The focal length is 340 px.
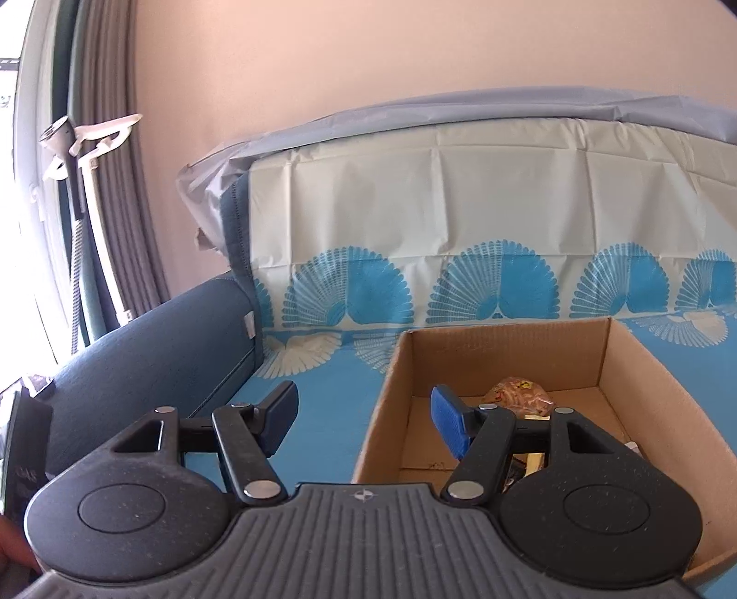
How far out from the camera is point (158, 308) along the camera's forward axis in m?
0.545

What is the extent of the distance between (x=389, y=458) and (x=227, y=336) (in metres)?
0.408

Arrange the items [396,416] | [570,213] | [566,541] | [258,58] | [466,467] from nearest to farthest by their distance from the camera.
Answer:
[566,541] → [466,467] → [396,416] → [570,213] → [258,58]

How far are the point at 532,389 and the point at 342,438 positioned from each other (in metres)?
0.249

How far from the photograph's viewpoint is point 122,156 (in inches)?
31.56

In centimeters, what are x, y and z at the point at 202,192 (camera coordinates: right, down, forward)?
(-41.3, -27.1, 76.3)

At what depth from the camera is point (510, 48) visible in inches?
25.21

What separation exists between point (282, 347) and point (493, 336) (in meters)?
0.463

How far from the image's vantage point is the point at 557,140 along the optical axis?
57.7cm

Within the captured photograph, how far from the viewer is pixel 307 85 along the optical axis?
0.758m

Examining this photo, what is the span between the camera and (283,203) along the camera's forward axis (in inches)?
26.97

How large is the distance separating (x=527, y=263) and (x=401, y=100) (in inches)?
18.30

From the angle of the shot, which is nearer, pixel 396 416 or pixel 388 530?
pixel 388 530

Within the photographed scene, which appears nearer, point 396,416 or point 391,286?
point 396,416

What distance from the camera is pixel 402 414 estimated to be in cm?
37.3

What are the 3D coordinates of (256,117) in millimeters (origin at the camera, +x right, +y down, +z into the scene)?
(-300, -492, 805)

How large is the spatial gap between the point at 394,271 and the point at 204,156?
60.8cm

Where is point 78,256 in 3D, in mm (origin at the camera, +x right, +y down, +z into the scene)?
(-701, -110, 609)

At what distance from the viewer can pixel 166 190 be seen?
0.911 meters

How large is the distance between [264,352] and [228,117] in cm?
65.5

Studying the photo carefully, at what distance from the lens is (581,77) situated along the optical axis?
2.038 feet

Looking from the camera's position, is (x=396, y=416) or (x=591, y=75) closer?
(x=396, y=416)

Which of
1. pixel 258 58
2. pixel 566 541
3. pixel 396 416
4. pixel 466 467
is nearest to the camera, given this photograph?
pixel 566 541
